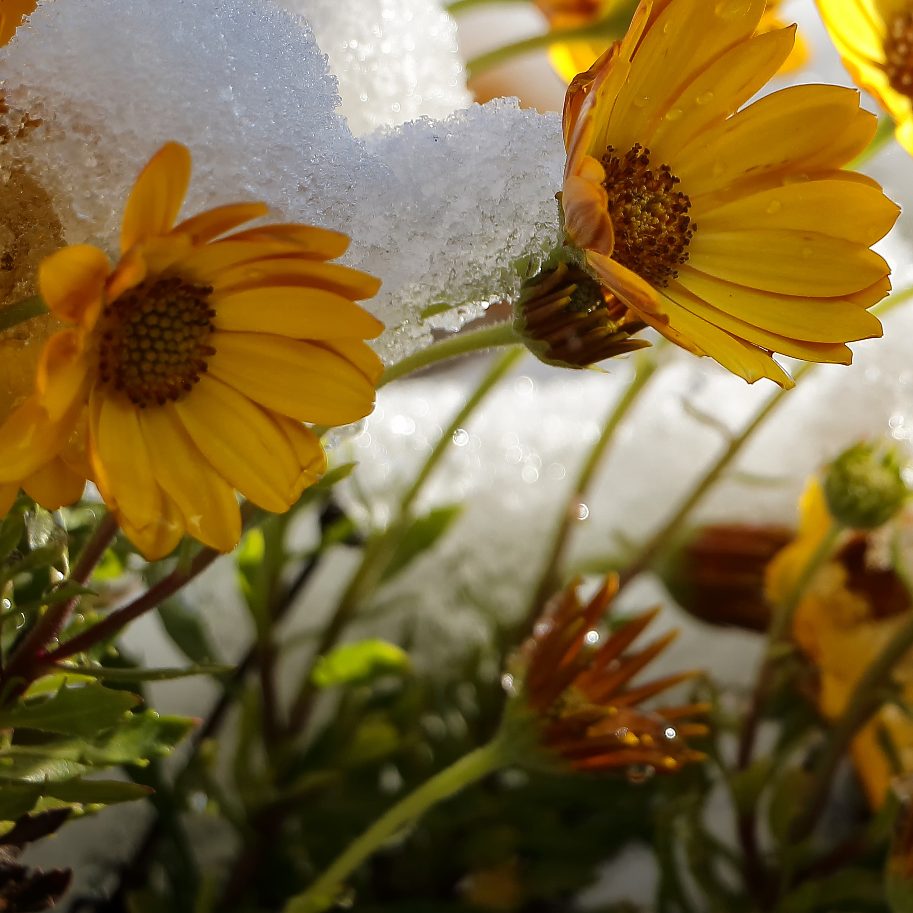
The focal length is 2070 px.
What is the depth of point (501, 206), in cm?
20.8
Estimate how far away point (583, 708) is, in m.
0.248
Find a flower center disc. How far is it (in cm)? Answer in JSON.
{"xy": [646, 214], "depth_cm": 21.1}
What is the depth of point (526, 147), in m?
0.209
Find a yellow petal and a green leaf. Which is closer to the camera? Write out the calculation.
Yellow petal: pixel (291, 378), depth ≈ 19.9 cm
Green leaf: pixel (72, 712), depth ≈ 22.5 cm
Comparison: 19.9 < 22.5
Answer: yellow petal
